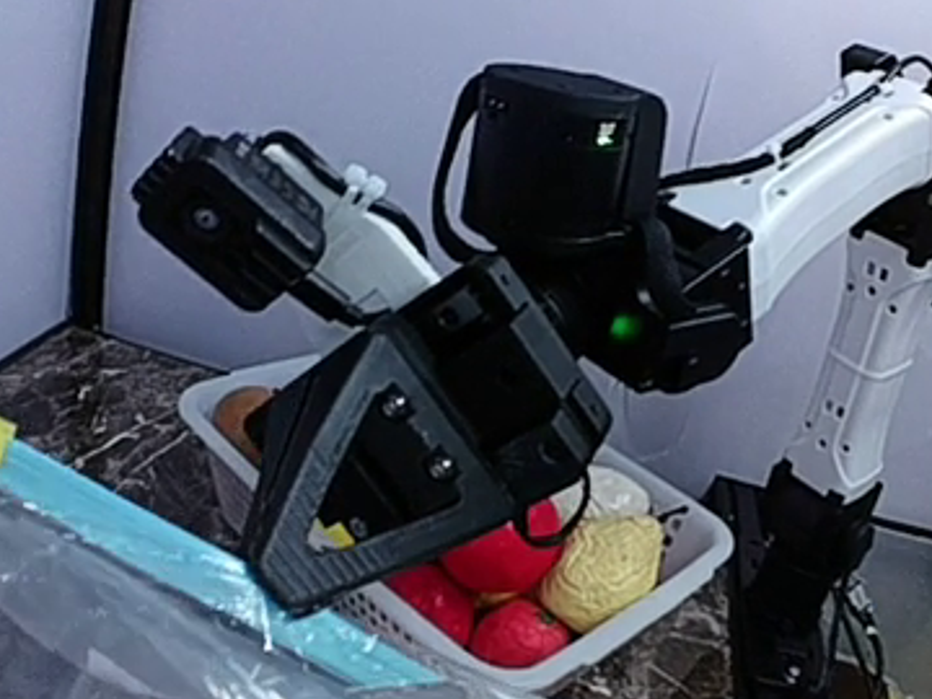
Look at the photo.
I need the width of the yellow fruit at (609,565). No need to be exact.
About 6 cm.
Which of the red tomato at (498,560) and the basket is at the greater distance from the camera?
The basket.
The yellow fruit at (609,565), length end to end? No need to be exact.
About 8 cm.
What's the distance to the yellow fruit at (609,565) from the camera position? No need to be exact.
About 53 cm.
Calculate the distance from the red tomato at (498,560) to the basket at (700,544). No need to be exact.
About 18 cm.
